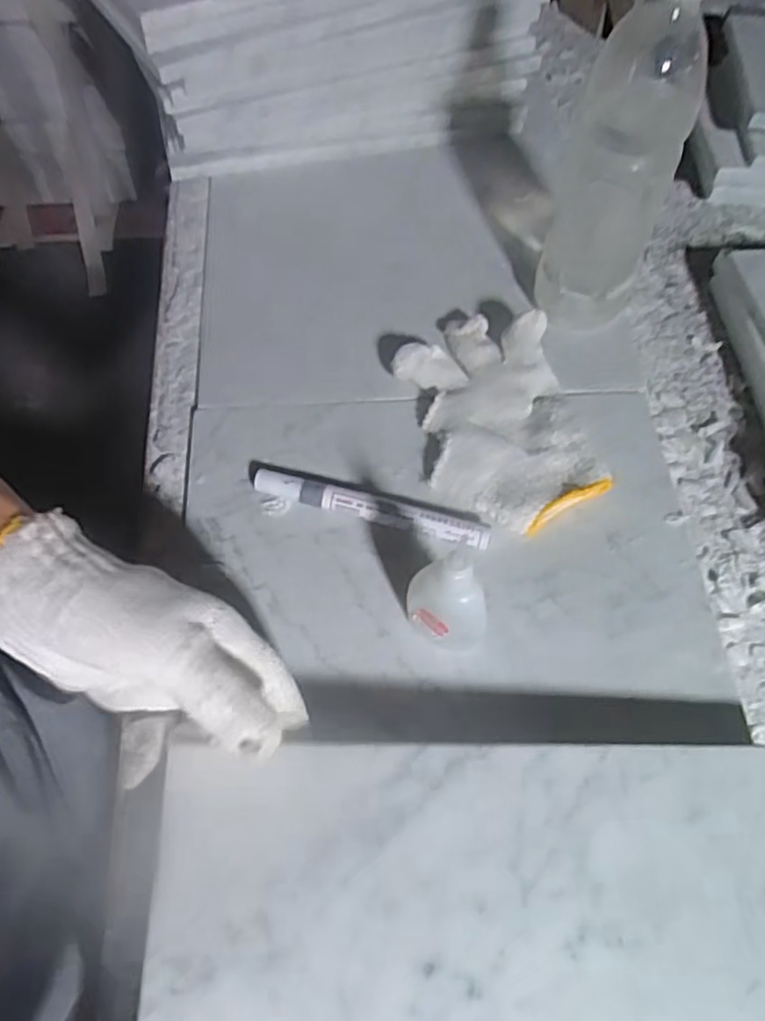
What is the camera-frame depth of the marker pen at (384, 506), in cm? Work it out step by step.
Edges: (250, 478), (491, 535)
Real size parallel to the image plane ≈ 14.8 cm
Size in pixels = √((491 − 250)² + (535 − 478)²) = 248 px
Focal length ≈ 670 px
Distance from the camera = focal length × real size / size in pixels = 670 × 14.8 / 248 = 40.0 cm
